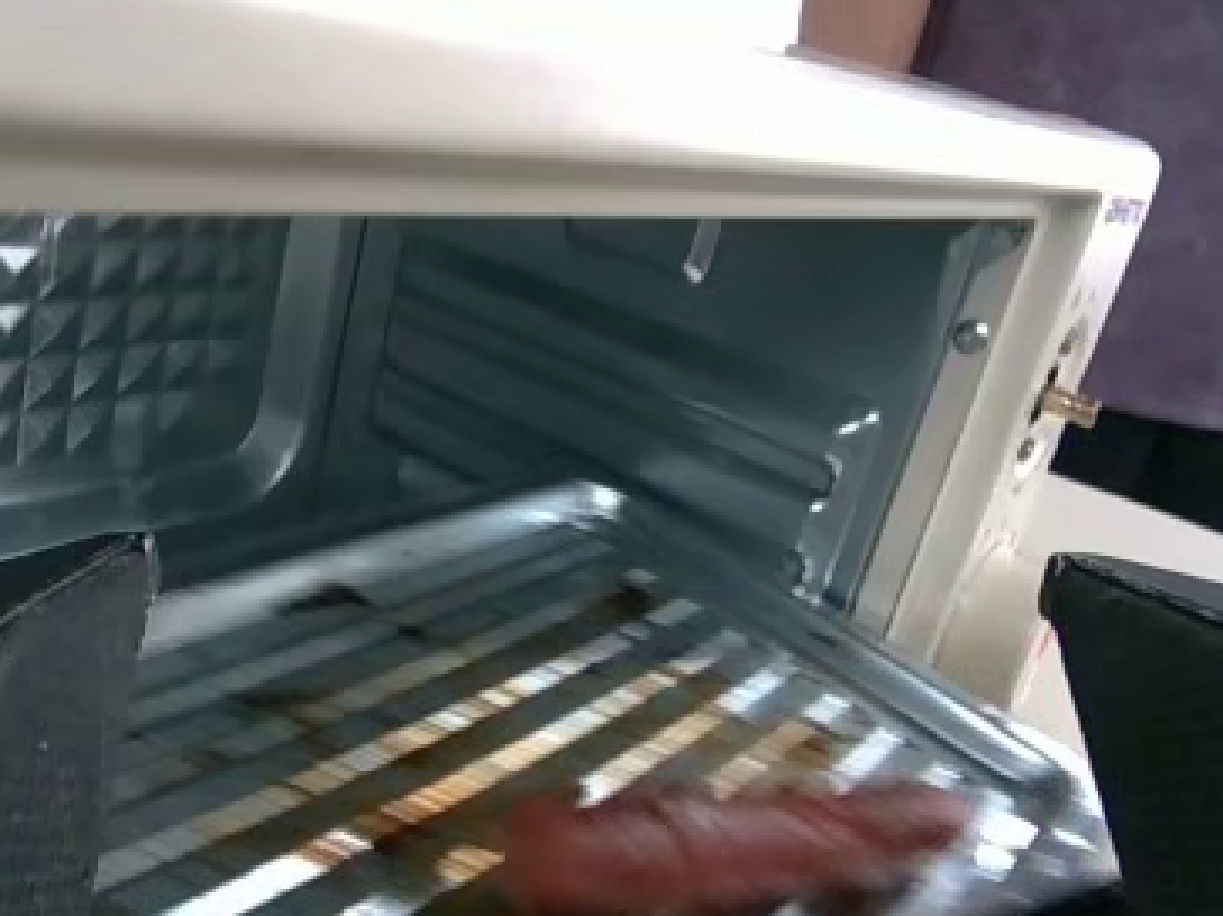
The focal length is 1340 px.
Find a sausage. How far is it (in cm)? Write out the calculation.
Location: (675, 853)
Edges: (731, 800), (734, 908)
Span in pixels = √((734 - 731)² + (908 - 800)²) = 108 px
True span ≈ 1.8 cm
Depth = focal length · true span / span in pixels = 1340 · 1.8 / 108 = 22.3 cm
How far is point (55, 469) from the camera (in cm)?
36.1
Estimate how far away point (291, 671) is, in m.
0.268
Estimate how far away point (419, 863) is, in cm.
22.5
